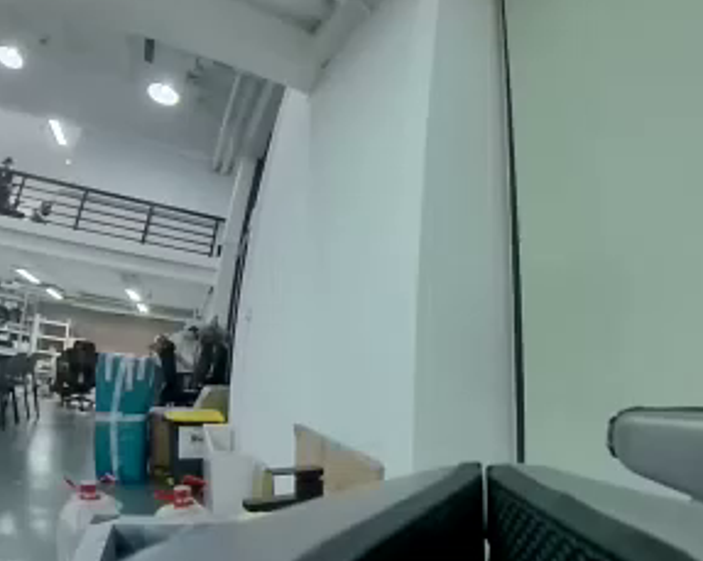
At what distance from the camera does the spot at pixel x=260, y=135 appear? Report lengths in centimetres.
Estimated at 639.7 cm.
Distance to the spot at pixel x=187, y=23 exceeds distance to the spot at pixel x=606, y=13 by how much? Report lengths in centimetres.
Depth difference is 113.2 cm.
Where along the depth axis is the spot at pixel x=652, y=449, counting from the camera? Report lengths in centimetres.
Estimated at 10.4 cm.
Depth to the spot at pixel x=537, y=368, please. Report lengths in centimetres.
61.8 cm or so.
